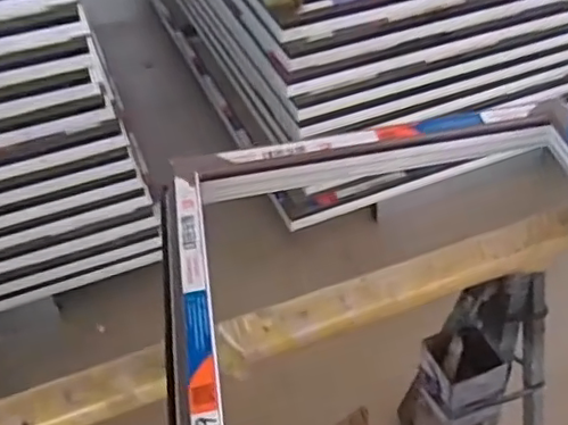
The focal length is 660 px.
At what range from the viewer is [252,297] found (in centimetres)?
209.8

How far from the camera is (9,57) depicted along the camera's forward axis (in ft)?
5.03

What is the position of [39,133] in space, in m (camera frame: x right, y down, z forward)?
(-0.558, -0.178, 1.618)

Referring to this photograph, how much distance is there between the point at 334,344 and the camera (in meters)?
1.79

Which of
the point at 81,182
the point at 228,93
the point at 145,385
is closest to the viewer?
the point at 145,385

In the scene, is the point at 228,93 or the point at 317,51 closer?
the point at 317,51

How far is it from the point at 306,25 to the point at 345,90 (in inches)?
9.99

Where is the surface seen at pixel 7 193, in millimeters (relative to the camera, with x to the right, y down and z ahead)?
(-648, -39, 1656)

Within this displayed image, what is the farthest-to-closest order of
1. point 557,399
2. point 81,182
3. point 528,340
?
point 81,182 → point 557,399 → point 528,340

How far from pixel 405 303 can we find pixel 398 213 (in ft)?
4.01

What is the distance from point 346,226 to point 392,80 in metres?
0.47

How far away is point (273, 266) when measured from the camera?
211.5 centimetres

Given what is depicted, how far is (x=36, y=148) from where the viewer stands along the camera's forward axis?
5.420ft

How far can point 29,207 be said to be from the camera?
169.5cm

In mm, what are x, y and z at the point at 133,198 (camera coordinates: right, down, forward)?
(-388, -33, 1801)

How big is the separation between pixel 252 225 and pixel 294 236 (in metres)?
0.15

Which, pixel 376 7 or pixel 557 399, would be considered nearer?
pixel 557 399

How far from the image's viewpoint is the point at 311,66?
1852mm

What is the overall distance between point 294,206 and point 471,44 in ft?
2.42

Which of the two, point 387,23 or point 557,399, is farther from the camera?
point 387,23

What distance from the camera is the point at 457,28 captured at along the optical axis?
78.38 inches

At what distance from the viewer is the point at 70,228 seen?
1766 millimetres

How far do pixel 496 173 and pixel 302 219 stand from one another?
24.04 inches
